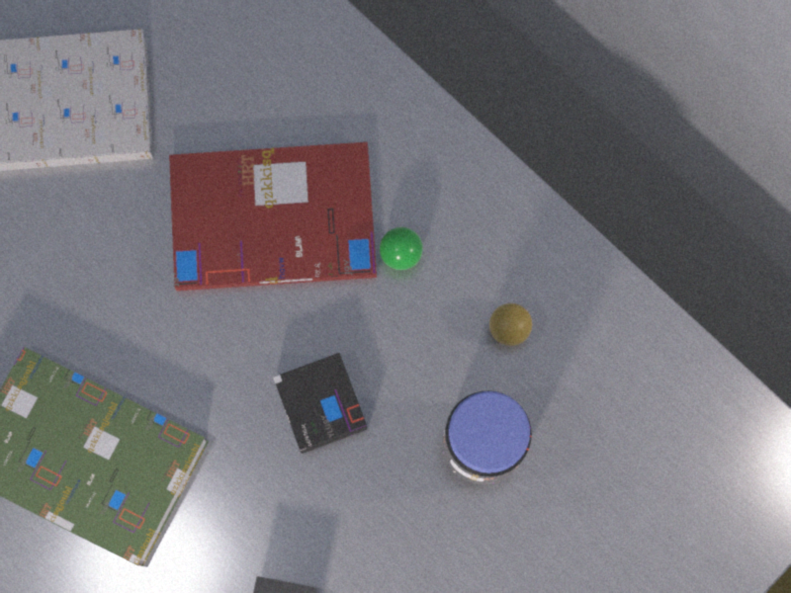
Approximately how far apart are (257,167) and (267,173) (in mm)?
12

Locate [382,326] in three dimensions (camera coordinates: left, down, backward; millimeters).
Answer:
(14, 31, -1526)

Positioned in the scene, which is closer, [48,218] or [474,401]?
[474,401]

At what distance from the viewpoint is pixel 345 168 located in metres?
1.543

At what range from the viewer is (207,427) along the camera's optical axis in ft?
4.935

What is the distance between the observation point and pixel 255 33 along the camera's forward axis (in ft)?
5.217

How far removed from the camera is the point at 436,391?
1512 millimetres

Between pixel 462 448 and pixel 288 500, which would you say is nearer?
pixel 462 448

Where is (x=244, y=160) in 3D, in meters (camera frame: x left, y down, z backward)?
(0.155, -0.139, -1.544)

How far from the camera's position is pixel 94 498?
4.777ft

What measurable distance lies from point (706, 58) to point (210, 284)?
1.794 feet

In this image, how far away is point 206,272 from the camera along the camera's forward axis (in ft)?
4.987

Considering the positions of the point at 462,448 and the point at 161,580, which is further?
the point at 161,580

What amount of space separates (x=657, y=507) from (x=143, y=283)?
1.845ft

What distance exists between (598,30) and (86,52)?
21.82 inches

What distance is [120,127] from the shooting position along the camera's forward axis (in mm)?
1543

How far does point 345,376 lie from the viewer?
4.854 feet
